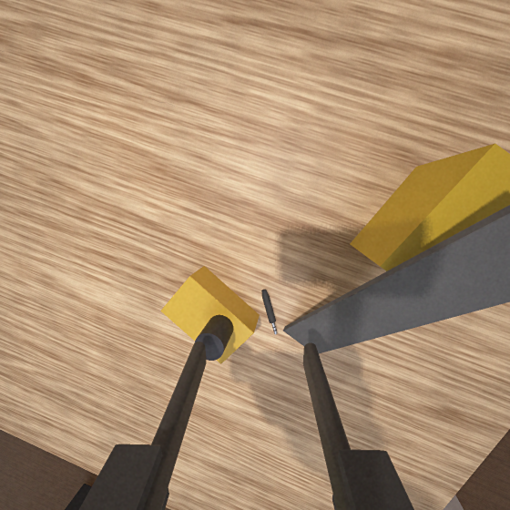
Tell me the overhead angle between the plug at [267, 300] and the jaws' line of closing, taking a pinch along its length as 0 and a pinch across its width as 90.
75 degrees

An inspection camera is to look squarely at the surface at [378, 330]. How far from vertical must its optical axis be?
36 degrees

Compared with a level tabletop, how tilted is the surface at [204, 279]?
90 degrees

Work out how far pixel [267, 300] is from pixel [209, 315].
0.057 m

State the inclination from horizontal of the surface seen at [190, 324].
0 degrees

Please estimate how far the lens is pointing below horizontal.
74 degrees

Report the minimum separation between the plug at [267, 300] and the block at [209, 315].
0.009 m

